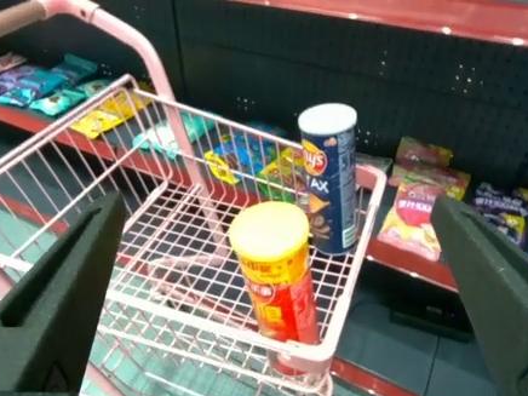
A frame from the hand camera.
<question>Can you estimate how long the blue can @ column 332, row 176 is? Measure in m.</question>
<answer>around 0.210 m</answer>
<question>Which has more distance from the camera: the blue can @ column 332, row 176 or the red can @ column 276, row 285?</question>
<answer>It's the blue can.</answer>
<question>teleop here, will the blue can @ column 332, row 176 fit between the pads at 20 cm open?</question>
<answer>yes</answer>
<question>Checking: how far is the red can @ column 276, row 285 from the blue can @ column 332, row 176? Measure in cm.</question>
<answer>Estimated: 20.2 cm.</answer>
